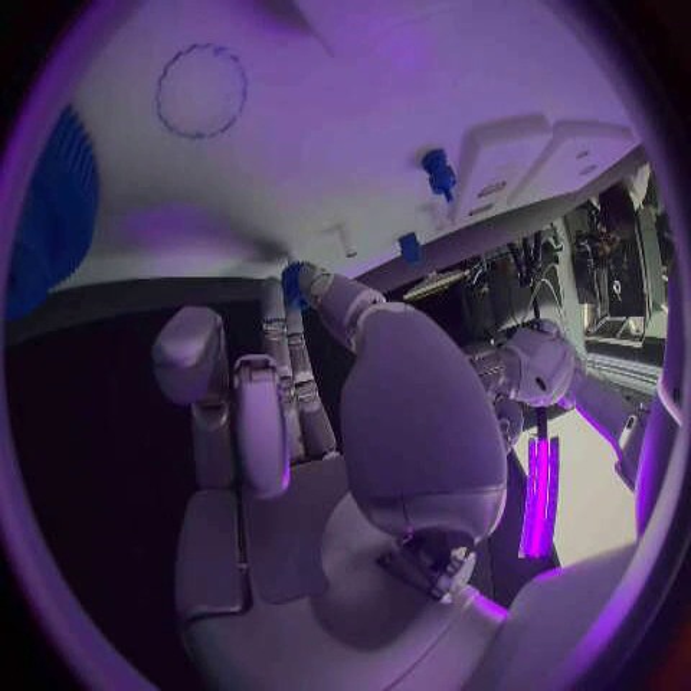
Query: is the point at x=203, y=264 more distant from the lens than the point at x=288, y=172
Write 1 for yes and 0 for no.
Result: 1
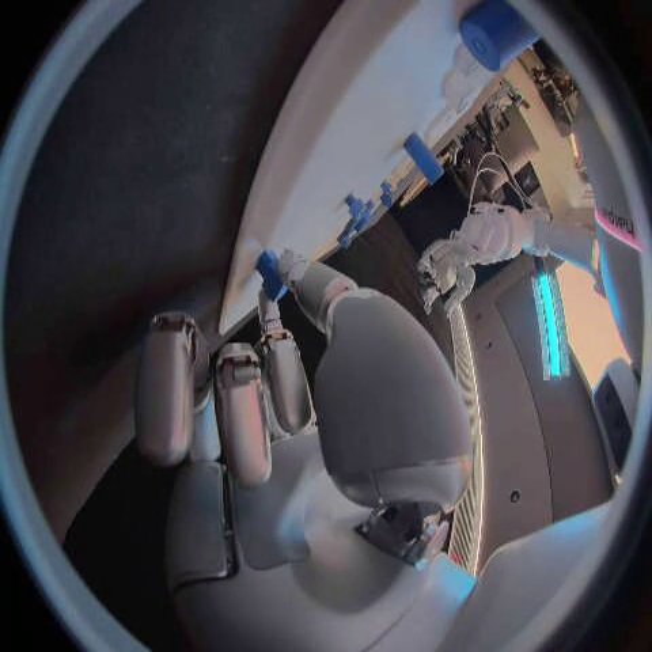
Query: is the point at x=298, y=242 more distant from the lens than the point at x=205, y=249
Write 1 for yes and 0 for no.
Result: 1
